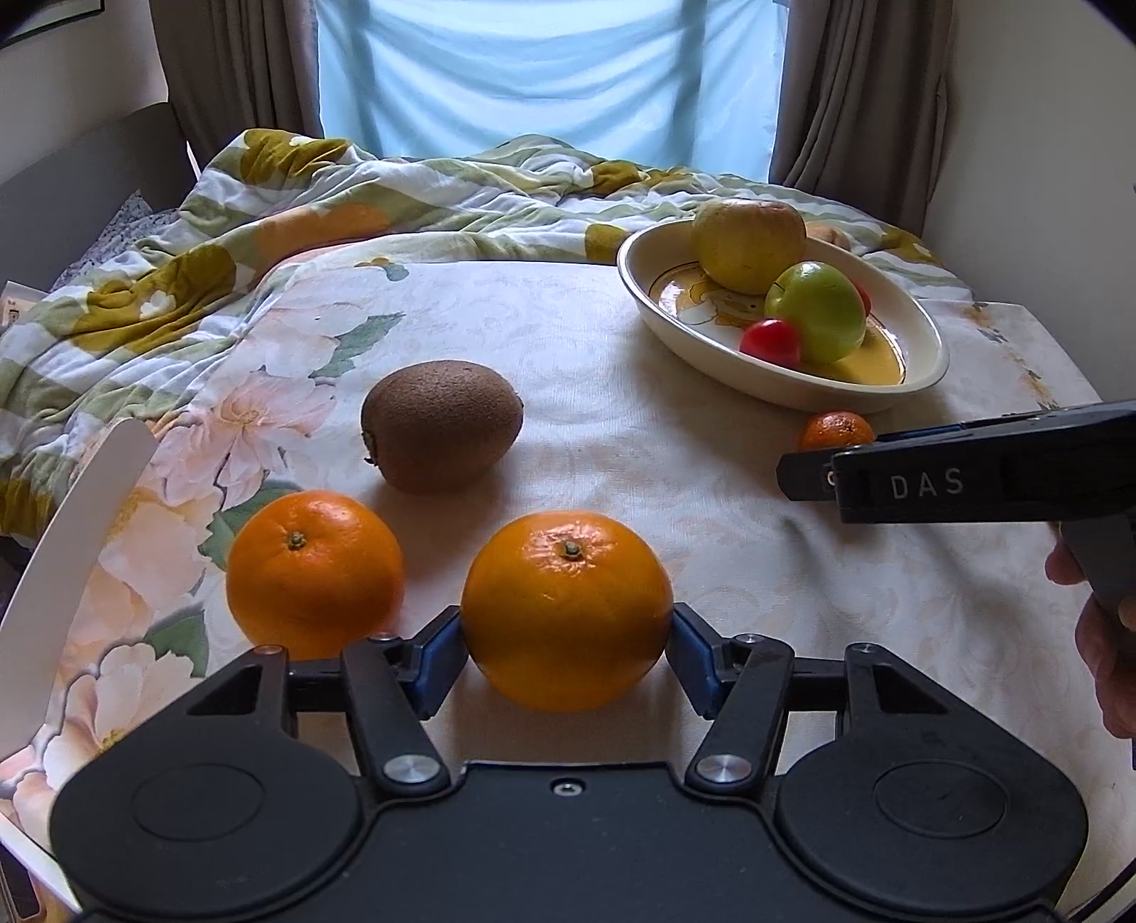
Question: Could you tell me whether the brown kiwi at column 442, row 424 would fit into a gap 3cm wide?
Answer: No

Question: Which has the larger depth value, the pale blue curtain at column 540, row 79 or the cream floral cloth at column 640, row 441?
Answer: pale blue curtain

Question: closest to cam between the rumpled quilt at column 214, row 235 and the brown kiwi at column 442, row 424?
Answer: brown kiwi

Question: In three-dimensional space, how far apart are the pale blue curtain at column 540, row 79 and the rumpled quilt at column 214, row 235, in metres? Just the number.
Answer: 0.942

